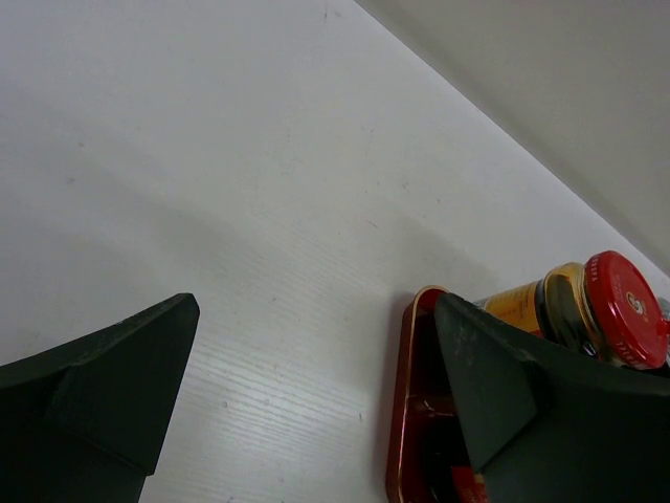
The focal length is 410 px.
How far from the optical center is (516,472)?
87 millimetres

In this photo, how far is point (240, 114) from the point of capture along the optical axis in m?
0.296

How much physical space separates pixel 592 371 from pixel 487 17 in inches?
20.01

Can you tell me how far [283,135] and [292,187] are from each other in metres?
0.045

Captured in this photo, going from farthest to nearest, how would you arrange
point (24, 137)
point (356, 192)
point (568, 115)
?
point (568, 115)
point (356, 192)
point (24, 137)

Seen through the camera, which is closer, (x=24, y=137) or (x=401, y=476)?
(x=24, y=137)

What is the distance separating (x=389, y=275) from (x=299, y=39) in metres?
0.230

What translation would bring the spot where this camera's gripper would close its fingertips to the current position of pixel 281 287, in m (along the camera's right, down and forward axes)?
(-0.025, 0.003, 0.112)

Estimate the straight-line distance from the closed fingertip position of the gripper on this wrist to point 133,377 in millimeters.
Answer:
65

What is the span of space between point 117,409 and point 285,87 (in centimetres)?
29.5

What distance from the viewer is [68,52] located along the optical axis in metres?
0.241

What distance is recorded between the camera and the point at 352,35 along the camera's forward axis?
42.0 centimetres

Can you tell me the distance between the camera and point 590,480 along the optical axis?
66 millimetres

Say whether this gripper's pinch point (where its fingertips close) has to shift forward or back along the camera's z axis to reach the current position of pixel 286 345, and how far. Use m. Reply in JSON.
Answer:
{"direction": "forward", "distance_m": 0.100}

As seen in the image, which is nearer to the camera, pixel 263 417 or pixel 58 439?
pixel 58 439

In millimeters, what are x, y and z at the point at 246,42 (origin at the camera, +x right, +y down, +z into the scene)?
(-66, -174, 329)

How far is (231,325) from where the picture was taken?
0.235 m

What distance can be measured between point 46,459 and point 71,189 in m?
0.179

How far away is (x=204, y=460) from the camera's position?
0.660ft

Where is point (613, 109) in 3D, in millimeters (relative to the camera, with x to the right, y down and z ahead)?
(366, -189, 515)

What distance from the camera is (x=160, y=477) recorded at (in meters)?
0.188

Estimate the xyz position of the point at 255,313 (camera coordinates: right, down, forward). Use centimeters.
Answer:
(-4.3, 3.4, 24.6)

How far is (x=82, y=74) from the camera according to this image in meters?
0.240

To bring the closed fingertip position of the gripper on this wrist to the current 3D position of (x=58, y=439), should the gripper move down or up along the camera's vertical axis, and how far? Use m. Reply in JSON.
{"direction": "down", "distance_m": 0.018}

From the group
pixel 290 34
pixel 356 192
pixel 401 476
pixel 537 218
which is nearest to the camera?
pixel 401 476

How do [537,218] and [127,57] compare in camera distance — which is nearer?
[127,57]
